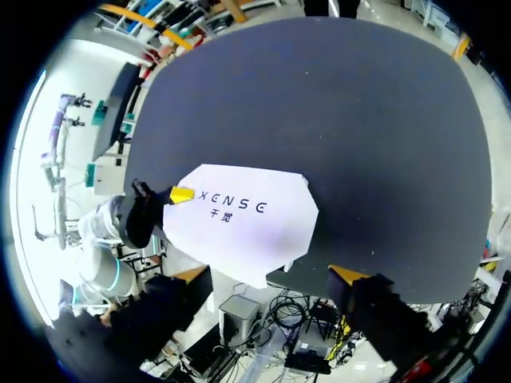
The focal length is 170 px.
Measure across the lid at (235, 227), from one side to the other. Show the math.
True span ≈ 16.8 cm
Opposite edges: (218, 270), (261, 168)
Span in pixels = √((261 − 218)² + (270 − 168)²) = 111 px
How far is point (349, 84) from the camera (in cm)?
22.4
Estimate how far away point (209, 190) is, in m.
0.271
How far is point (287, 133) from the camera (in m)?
0.273
